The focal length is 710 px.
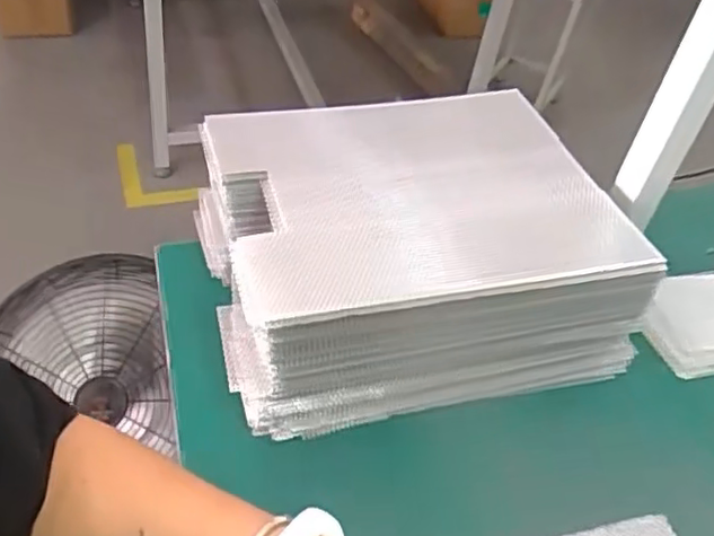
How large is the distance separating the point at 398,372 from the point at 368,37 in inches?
84.13

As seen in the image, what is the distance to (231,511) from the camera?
15.45 inches

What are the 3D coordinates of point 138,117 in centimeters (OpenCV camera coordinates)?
(-63.8, -43.8, 197.5)

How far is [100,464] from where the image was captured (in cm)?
40.0

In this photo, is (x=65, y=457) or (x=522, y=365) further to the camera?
(x=522, y=365)

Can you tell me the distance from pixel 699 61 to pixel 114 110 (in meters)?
1.82

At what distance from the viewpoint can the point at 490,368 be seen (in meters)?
0.62

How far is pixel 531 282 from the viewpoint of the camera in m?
0.56

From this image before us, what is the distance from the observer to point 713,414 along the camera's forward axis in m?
0.66

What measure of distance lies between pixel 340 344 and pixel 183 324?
0.20 meters

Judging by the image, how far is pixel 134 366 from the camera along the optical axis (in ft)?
3.67

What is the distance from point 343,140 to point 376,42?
2.02m

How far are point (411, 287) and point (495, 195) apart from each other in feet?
0.48

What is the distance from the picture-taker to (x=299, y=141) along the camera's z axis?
63.4 centimetres

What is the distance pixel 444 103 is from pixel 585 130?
69.70 inches

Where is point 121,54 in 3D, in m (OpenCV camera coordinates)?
(-0.691, -0.625, 1.959)

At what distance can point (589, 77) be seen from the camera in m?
2.21

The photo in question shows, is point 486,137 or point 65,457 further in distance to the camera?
point 486,137

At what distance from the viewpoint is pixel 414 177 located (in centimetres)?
63.3

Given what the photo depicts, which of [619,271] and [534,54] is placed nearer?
[619,271]

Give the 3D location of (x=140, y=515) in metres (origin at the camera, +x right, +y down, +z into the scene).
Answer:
(-0.116, 0.131, 0.384)

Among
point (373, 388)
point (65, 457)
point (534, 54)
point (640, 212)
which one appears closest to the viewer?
point (65, 457)

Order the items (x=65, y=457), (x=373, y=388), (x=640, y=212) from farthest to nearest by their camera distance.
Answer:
(x=640, y=212)
(x=373, y=388)
(x=65, y=457)
